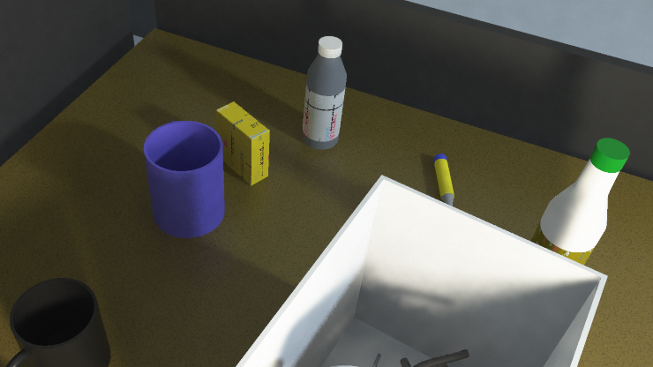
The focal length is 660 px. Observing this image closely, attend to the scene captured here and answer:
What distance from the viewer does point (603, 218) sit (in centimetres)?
66.6

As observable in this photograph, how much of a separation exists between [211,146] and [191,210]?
0.083m

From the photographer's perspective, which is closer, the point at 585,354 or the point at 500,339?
the point at 500,339

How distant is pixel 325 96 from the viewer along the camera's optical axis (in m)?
0.866

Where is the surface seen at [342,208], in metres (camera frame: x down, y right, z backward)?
(0.032, 0.021, -0.856)

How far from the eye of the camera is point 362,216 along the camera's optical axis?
1.871ft

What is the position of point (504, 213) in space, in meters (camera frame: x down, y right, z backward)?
(0.039, 0.233, -0.877)

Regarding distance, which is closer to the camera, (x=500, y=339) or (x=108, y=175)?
(x=500, y=339)

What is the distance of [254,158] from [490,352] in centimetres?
37.0

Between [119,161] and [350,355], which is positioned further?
[119,161]

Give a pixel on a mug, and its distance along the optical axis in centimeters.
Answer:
(55, 324), 67.8 centimeters

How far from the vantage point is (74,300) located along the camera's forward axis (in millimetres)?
659

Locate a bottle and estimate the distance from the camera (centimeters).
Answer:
(324, 95), 86.5 centimeters

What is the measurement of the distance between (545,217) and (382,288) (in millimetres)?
185

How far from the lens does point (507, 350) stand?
25.16 inches

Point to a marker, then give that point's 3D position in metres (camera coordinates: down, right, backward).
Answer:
(444, 179), at (-0.005, 0.156, -0.887)

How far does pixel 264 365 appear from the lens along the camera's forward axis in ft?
1.607

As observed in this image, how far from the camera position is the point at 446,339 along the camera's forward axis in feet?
2.221

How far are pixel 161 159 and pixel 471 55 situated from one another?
45.9cm

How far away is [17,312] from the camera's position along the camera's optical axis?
2.011 feet
